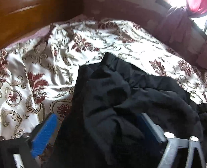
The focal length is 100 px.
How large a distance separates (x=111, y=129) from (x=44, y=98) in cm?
20.1

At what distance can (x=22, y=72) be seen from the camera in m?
0.29

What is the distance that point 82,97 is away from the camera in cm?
16.5

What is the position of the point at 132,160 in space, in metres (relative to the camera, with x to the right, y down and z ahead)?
(0.048, 0.122, 0.126)

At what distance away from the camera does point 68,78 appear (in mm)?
356

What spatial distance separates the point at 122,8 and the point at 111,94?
134.0 cm

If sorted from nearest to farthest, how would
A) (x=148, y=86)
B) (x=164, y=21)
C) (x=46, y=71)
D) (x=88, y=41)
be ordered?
(x=148, y=86)
(x=46, y=71)
(x=88, y=41)
(x=164, y=21)

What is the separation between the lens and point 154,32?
1085mm

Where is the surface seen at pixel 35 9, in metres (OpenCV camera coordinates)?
(-0.497, -0.565, 0.489)

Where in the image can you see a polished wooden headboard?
(6,7)

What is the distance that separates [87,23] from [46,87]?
670 millimetres

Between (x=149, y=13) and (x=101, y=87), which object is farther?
(x=149, y=13)

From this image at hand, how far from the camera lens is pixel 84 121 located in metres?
0.15

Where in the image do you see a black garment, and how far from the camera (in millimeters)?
(124, 102), 177 millimeters

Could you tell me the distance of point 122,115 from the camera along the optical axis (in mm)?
164

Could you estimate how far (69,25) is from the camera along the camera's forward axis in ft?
2.29

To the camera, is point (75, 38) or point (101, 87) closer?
point (101, 87)

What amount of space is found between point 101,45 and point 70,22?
549mm

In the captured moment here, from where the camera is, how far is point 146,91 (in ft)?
0.62

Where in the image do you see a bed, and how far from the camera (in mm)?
(15, 76), 275 mm
